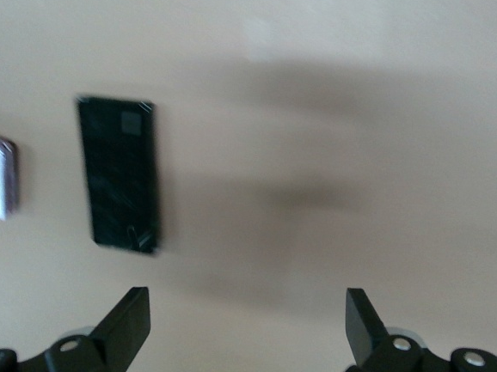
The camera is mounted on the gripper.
<question>To get the pale phone @ x=3, y=177 sliding away from the slab phone @ x=119, y=174, which side of it do I hit, left or right, camera view? Return JSON.</question>
<answer>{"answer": "right"}</answer>
<question>Suppose something hits the slab phone @ x=119, y=174 on the side opposite the pale phone @ x=3, y=177. Does the slab phone @ x=119, y=174 move left or right in the image? Return JSON.</question>
<answer>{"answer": "left"}</answer>
